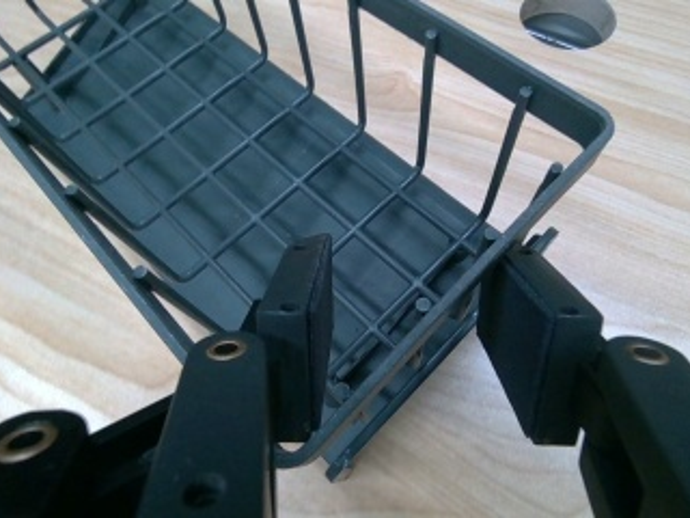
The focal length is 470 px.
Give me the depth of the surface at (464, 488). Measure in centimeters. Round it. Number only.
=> 16
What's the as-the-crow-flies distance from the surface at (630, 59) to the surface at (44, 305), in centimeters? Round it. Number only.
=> 30
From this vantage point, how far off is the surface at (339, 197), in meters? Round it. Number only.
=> 0.21
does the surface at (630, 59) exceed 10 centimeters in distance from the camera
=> yes
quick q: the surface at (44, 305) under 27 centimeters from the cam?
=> yes
